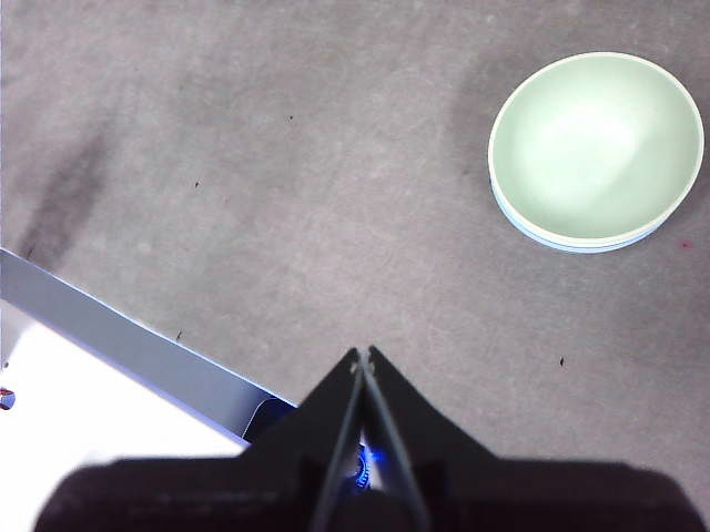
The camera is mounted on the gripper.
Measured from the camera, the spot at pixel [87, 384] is 50.8 cm away.
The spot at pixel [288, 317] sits 46.0 cm from the camera.
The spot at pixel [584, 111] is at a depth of 39.4 cm.
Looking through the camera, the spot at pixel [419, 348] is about 42.4 cm away.
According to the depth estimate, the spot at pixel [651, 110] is 36.2 cm from the camera.
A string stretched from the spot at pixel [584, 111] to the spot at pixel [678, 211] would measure 11.0 cm.
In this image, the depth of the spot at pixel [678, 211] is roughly 40.0 cm.
